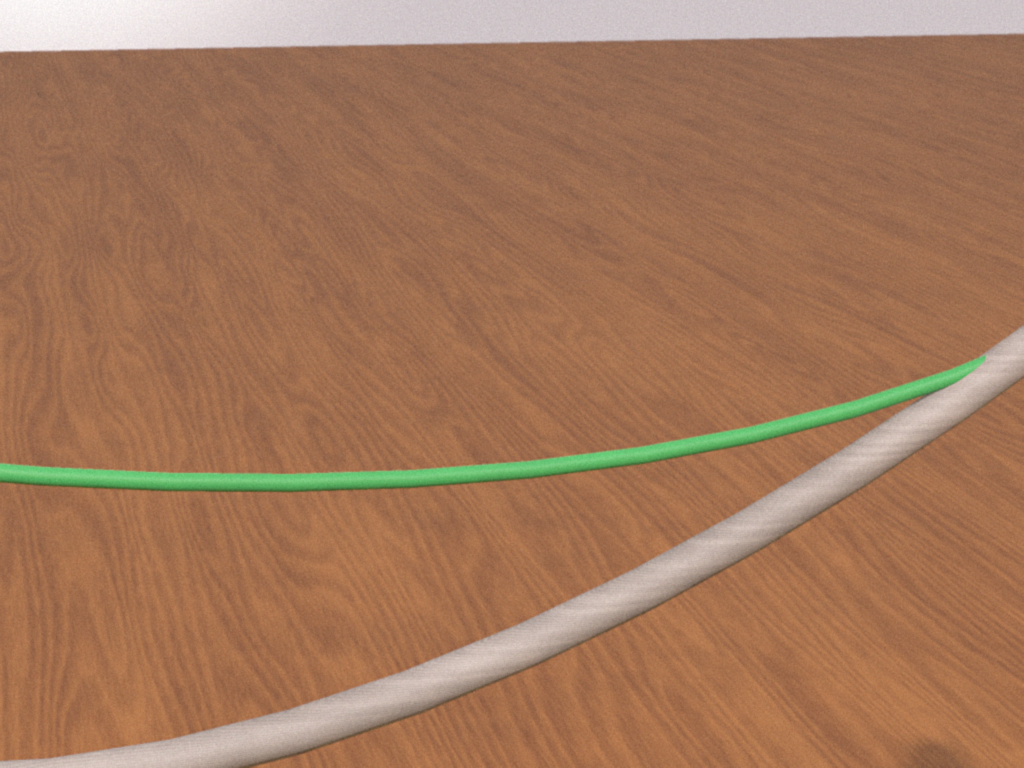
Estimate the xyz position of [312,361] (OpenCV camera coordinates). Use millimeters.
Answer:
(-131, -15, 2019)

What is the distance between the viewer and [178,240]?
8.449 ft

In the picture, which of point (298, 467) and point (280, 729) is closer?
point (280, 729)

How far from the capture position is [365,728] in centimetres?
60.8

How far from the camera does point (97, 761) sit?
589mm

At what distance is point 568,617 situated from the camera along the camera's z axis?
62.2cm

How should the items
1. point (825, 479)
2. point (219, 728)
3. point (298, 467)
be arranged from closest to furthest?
point (219, 728), point (825, 479), point (298, 467)

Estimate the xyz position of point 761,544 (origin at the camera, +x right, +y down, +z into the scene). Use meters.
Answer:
(0.052, 0.033, 0.636)

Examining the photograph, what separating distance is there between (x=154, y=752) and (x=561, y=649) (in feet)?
0.282

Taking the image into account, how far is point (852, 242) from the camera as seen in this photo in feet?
8.366

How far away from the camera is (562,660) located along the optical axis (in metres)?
1.317

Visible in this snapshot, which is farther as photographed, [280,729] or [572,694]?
[572,694]

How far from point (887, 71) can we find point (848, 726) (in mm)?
2991

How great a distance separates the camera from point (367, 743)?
120.2 centimetres

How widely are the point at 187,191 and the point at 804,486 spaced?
7.536 feet

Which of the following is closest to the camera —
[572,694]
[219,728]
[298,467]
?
[219,728]

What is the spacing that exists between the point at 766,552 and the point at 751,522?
34.43 inches

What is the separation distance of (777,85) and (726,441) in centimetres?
334.7

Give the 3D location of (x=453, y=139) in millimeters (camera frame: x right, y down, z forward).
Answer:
(-63, -265, 3331)

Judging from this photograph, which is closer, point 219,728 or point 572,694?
point 219,728

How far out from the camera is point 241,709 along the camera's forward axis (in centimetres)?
124.8

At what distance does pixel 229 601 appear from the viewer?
1416 mm

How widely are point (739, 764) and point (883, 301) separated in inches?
43.77
